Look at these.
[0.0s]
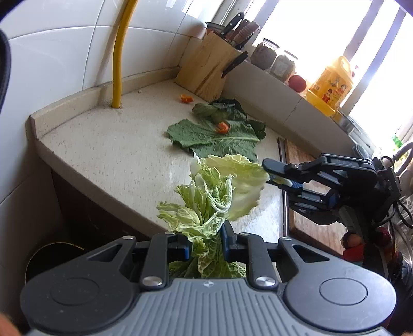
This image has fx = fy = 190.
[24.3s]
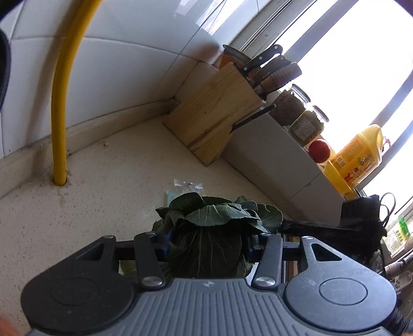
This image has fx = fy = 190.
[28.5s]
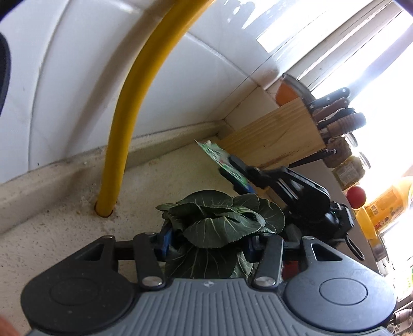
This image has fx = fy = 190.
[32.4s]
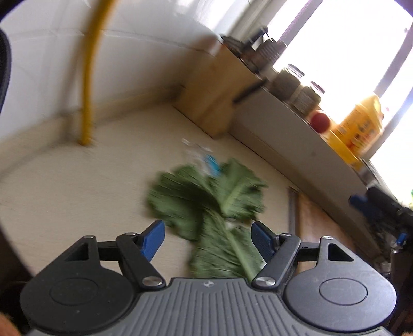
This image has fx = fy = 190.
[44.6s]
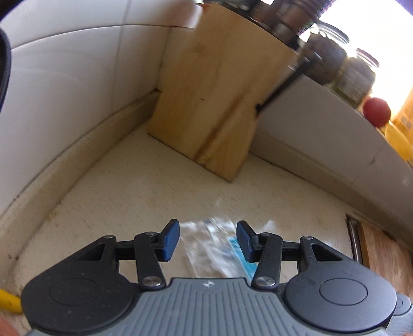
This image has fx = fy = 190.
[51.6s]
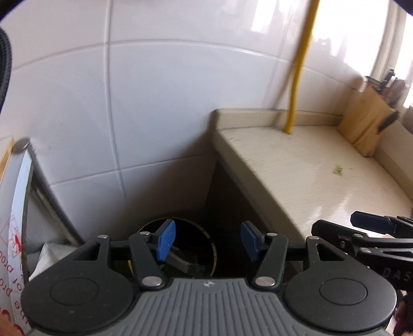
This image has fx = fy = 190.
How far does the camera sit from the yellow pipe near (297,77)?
0.368m

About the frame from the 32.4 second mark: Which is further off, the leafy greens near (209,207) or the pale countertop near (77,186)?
the leafy greens

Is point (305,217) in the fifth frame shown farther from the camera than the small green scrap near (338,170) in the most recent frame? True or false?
false

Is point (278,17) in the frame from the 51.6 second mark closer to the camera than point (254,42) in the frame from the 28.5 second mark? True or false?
false

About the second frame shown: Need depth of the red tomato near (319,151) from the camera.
0.489m

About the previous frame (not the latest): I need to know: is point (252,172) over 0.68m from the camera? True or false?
false

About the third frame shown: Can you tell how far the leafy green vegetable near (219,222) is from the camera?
0.105m

